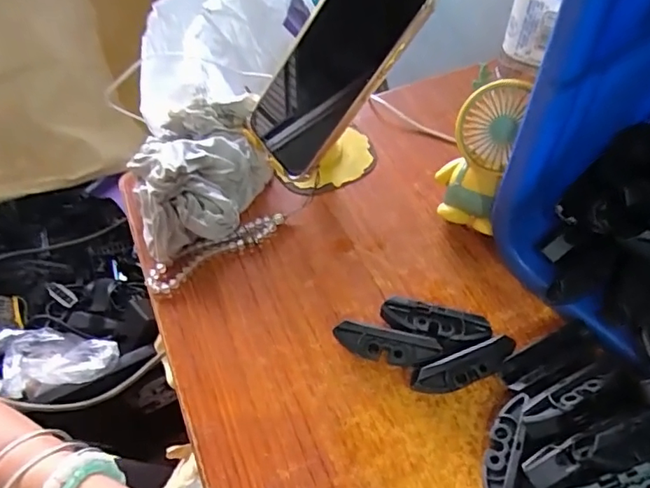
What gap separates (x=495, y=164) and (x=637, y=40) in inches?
4.47

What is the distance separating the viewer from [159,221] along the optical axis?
39.7 cm

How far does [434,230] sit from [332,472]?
0.652 feet

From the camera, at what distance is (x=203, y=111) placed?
1.469ft

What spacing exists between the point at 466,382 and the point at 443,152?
215 mm

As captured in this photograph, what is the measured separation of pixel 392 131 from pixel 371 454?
0.29 metres

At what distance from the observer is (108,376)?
647 mm

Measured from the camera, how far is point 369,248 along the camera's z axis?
41.3 centimetres

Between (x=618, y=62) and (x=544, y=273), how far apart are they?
5.85 inches

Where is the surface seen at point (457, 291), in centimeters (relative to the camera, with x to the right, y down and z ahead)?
(9.6, 3.5, 38.8)

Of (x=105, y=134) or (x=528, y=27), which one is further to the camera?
(x=105, y=134)

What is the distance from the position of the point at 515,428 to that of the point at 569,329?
81mm

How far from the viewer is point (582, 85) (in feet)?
0.97

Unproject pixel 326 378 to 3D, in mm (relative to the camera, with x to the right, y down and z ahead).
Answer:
(1, 89, 350)

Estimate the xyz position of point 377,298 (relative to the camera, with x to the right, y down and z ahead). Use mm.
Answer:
(38, 40, 391)

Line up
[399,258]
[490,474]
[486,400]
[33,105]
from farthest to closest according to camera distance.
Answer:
[33,105], [399,258], [486,400], [490,474]

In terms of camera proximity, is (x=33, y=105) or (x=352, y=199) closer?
(x=352, y=199)

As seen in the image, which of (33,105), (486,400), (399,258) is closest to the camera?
(486,400)

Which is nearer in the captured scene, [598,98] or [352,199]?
[598,98]

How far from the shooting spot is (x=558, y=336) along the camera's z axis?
0.35 m

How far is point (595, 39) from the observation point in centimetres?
27.1

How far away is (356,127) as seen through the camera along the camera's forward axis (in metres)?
0.48

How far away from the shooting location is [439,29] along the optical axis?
1.18 metres
